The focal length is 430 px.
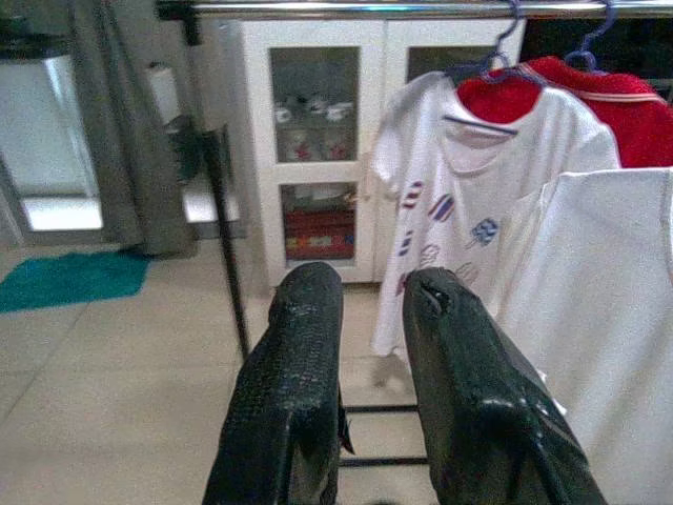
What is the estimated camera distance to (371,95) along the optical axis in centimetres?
108.5

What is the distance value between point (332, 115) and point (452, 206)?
605mm

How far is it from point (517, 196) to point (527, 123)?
102 mm

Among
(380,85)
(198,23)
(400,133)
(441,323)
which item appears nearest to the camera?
(441,323)

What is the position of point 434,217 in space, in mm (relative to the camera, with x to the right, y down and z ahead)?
(161, -63, 721)

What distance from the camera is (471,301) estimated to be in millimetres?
77

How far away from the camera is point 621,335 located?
0.32m

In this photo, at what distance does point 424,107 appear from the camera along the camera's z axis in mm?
657

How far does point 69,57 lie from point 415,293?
1472 mm

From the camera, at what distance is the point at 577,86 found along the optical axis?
0.56 m

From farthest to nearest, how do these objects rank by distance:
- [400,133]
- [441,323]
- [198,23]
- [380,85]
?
1. [380,85]
2. [400,133]
3. [198,23]
4. [441,323]

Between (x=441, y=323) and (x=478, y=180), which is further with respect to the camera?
(x=478, y=180)

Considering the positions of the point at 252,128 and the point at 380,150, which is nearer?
the point at 380,150

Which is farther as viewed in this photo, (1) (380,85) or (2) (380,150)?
(1) (380,85)

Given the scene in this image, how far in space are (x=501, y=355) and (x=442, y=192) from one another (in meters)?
0.66

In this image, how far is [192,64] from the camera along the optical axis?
1.752 ft

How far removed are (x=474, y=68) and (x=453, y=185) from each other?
174 mm

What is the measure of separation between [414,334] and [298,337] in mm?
23

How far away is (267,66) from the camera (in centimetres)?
103.3

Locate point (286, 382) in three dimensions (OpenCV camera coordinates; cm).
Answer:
(-0.8, 1.9, 6.2)

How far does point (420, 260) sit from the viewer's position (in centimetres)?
77.4

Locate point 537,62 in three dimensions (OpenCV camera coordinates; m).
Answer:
(0.276, -0.267, 0.587)

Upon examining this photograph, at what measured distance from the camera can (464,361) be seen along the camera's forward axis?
0.213ft
